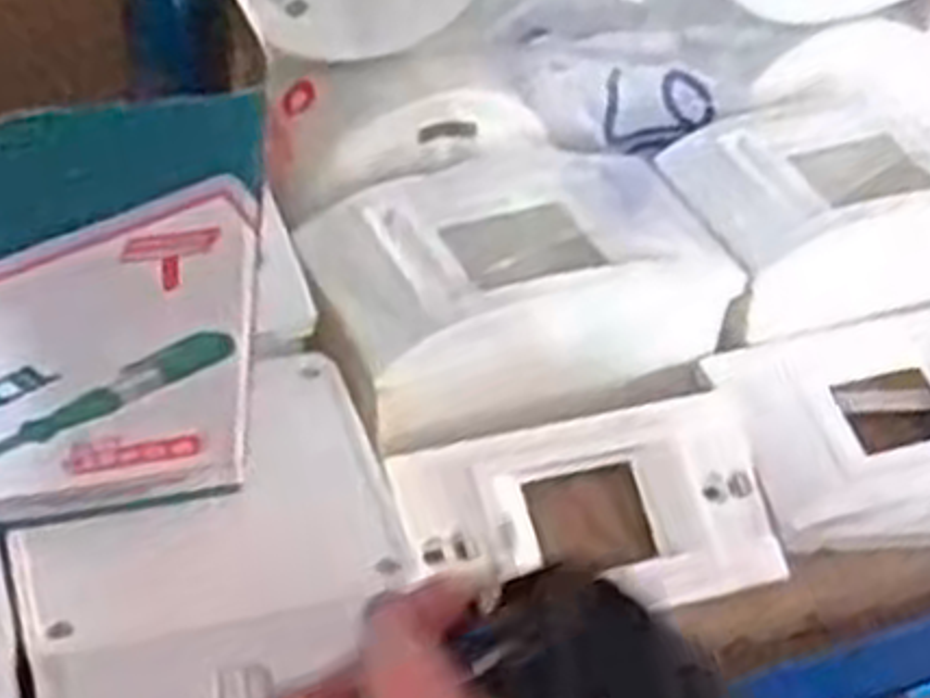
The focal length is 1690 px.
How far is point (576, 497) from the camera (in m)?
0.51
